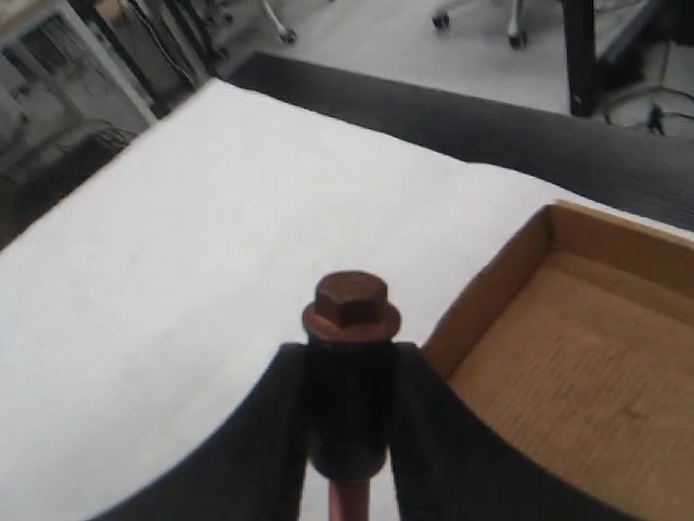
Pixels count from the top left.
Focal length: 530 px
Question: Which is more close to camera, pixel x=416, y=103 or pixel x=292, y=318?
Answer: Pixel x=292, y=318.

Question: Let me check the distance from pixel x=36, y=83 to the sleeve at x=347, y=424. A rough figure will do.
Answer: Estimated: 140 in.

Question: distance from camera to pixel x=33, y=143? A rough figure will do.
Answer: The camera is 102 in from pixel x=33, y=143.

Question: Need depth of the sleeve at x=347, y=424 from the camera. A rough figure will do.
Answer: It's about 4 in away.

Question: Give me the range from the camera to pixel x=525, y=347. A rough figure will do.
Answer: Depth: 12 in.

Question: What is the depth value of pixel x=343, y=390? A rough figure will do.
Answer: Pixel x=343, y=390 sits about 4 in away.

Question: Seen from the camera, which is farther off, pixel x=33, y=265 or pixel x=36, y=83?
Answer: Pixel x=36, y=83 is more distant.

